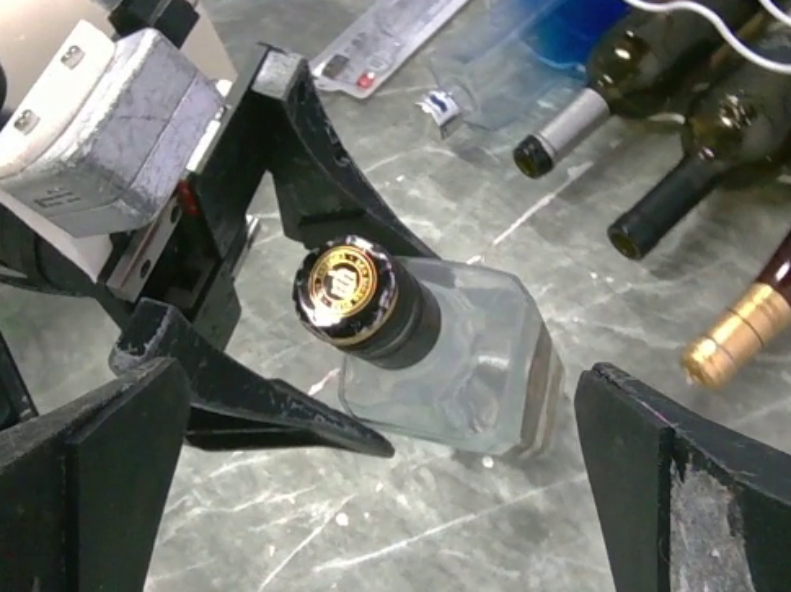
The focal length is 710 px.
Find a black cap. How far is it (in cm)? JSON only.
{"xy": [364, 307], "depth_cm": 18.2}
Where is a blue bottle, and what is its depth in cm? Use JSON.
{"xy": [514, 56], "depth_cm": 51.2}
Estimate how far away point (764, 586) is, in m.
0.072
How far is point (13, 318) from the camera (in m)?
0.569
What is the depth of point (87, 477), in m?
0.103
